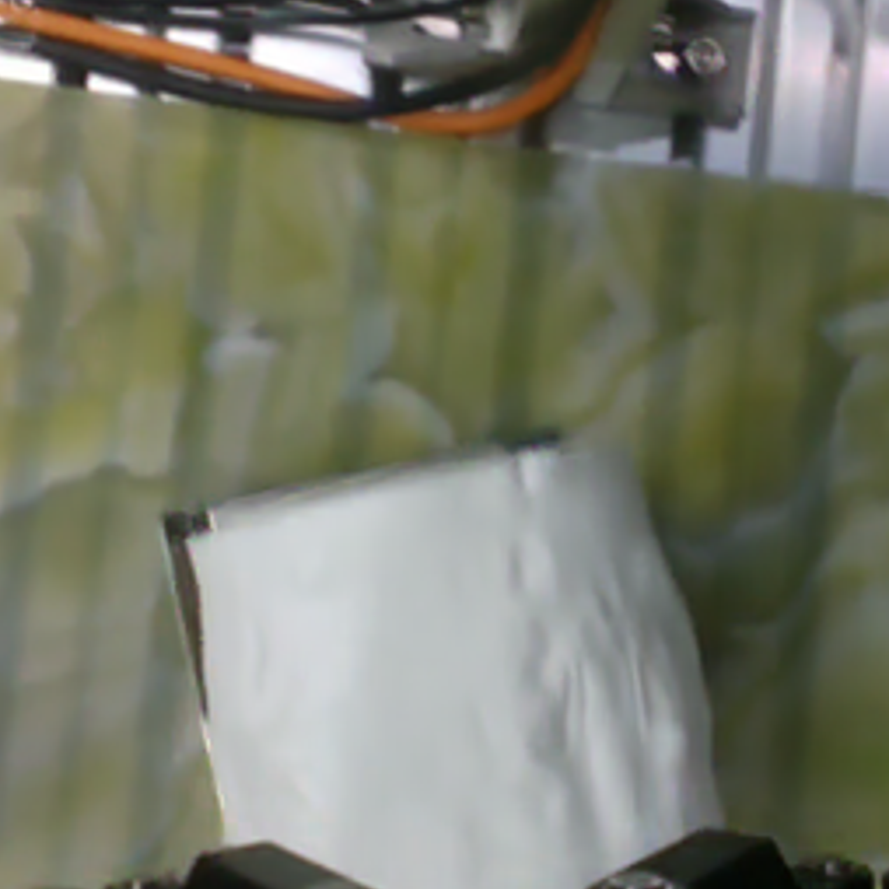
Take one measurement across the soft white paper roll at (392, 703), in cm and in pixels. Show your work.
Physical size ~ 10.1 cm
Edge pixels: (203, 739), (699, 646)
Size in the image = sqrt((699 - 203)**2 + (739 - 646)**2) = 505 px
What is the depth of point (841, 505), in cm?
40.9
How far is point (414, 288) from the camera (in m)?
0.41
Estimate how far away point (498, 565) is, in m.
0.29
